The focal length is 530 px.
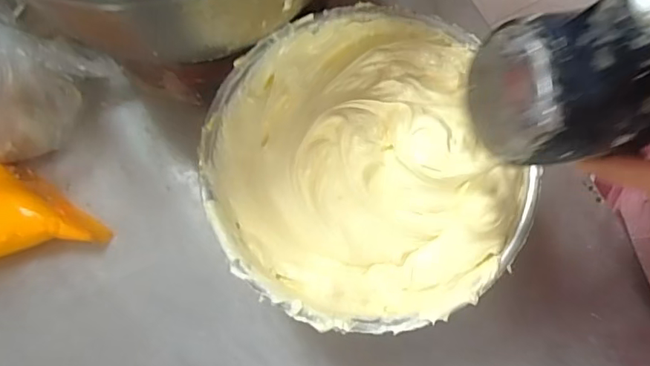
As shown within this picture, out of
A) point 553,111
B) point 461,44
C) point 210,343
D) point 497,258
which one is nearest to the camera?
point 553,111

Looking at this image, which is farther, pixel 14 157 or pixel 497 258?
pixel 14 157

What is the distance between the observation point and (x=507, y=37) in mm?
276

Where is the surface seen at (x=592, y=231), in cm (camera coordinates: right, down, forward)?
(25.9, 4.7, 49.6)

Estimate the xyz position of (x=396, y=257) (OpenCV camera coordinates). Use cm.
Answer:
(5.7, 5.9, 41.2)

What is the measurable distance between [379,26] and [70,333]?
400 mm

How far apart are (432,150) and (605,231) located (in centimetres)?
22.7

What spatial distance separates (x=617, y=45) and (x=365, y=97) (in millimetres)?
223

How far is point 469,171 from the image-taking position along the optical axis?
38.8cm

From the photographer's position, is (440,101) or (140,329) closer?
(440,101)

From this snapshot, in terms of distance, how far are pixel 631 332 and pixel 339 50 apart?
37.0cm

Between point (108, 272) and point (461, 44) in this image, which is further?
point (108, 272)

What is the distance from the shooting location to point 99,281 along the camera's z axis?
52.0 centimetres

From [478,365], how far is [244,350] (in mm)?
218

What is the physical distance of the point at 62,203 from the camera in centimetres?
52.0

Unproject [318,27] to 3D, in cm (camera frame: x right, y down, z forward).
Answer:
(-0.4, -13.1, 46.1)

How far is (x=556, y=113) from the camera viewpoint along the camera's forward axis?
259 mm

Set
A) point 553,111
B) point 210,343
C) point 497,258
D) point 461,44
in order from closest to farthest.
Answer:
point 553,111 → point 497,258 → point 461,44 → point 210,343

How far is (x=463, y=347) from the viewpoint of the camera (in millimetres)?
485

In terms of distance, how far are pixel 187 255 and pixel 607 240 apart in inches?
16.09

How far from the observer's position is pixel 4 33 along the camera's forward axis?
472mm

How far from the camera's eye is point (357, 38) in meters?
0.463

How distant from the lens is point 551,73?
0.256m
